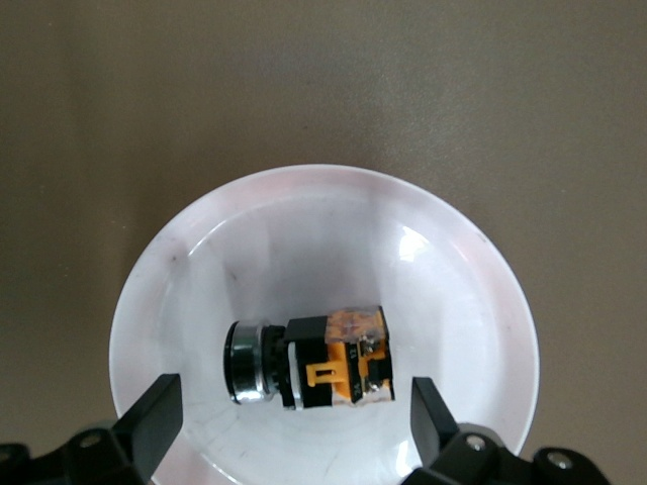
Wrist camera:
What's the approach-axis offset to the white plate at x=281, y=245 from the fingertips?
Approx. 1.6 centimeters
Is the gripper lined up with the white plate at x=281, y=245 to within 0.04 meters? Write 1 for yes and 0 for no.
0
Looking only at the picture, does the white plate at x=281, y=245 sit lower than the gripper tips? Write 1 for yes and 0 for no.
0
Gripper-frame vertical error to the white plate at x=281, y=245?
5.8 centimeters up
